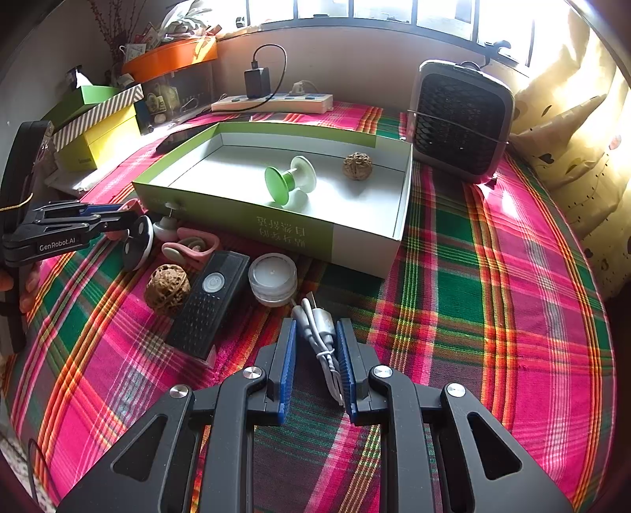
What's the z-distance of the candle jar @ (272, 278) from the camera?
Roughly 0.131m
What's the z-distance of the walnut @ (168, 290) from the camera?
Roughly 0.120m
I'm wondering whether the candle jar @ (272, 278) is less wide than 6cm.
Yes
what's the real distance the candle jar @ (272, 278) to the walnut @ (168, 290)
Roughly 0.062m
